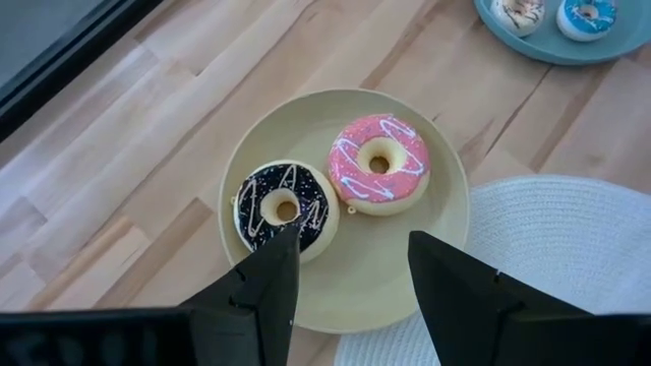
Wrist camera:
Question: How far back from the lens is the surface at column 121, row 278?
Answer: It's roughly 27.5 centimetres from the lens.

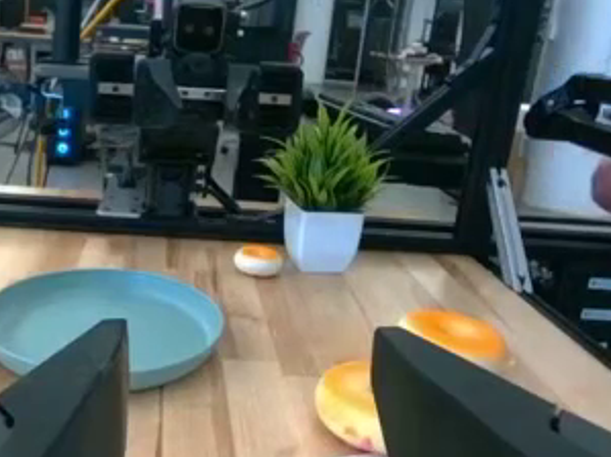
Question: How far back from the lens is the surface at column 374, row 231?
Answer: It's roughly 76.6 centimetres from the lens.

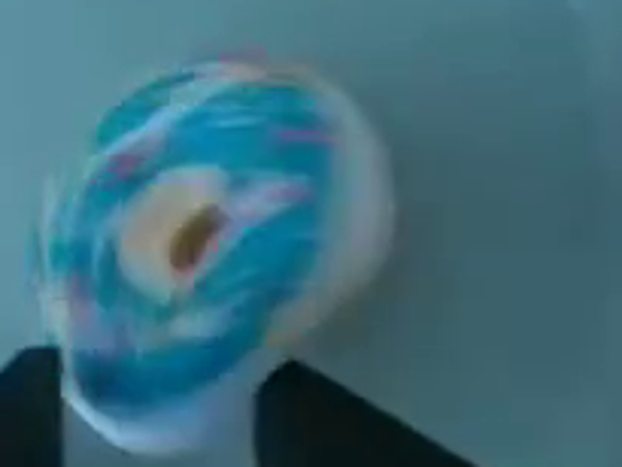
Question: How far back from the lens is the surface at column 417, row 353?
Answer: It's roughly 12.6 centimetres from the lens.

